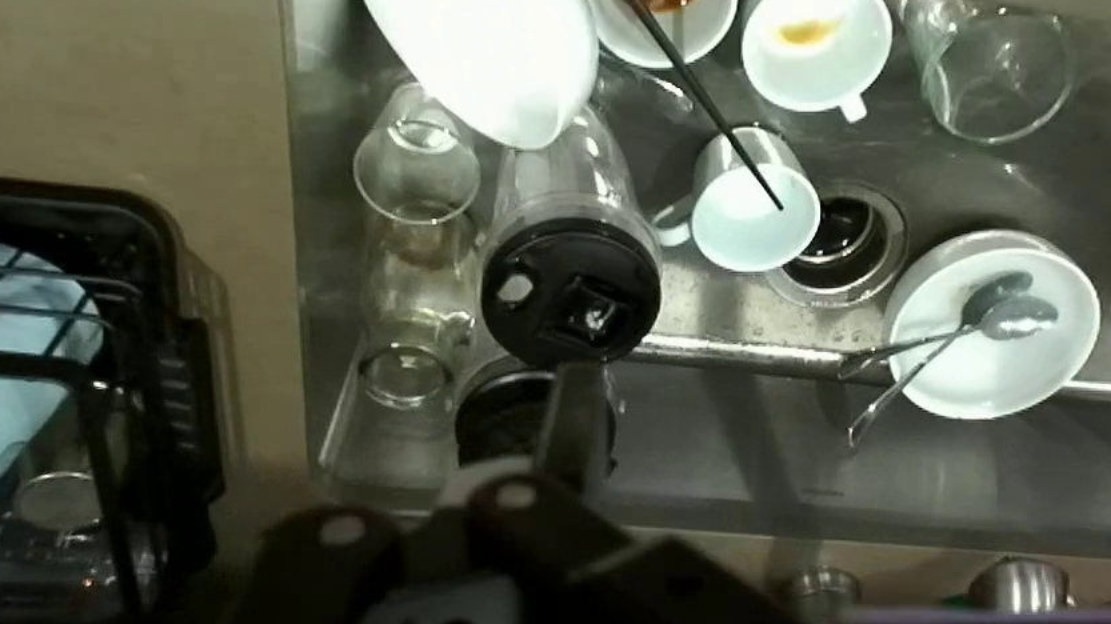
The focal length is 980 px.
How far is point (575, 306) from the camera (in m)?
0.53
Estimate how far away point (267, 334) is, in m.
0.55
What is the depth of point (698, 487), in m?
0.72
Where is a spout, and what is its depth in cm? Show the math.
Position in the image: (1019, 584)
Endpoints: (970, 585), (1068, 585)
Size in pixels = 1068 − 970 = 98 px
True size ≈ 4.8 cm
Depth = focal length × true size / size in pixels = 980 × 4.8 / 98 = 48.0 cm
